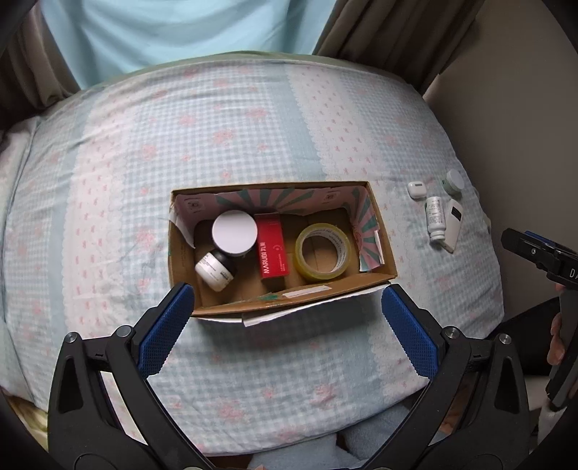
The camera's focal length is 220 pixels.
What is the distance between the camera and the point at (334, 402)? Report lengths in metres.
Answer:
It's roughly 0.313 m from the lens.
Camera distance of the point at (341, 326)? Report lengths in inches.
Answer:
Looks like 14.7 in.
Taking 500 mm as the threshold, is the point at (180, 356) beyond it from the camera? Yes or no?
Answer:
no
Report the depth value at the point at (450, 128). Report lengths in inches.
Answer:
Roughly 29.4 in from the viewpoint.
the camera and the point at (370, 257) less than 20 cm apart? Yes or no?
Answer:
no
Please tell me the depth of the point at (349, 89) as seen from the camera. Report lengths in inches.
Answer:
Roughly 24.0 in from the viewpoint.
